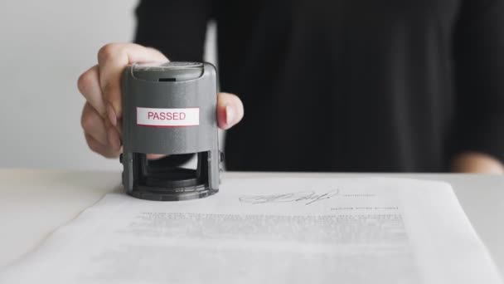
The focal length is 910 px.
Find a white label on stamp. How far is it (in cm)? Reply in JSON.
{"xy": [167, 117], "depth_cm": 53.2}
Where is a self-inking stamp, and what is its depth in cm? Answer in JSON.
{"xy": [169, 130], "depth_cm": 53.3}
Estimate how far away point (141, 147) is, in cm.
54.2
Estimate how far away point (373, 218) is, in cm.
50.1
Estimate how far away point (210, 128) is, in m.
0.546
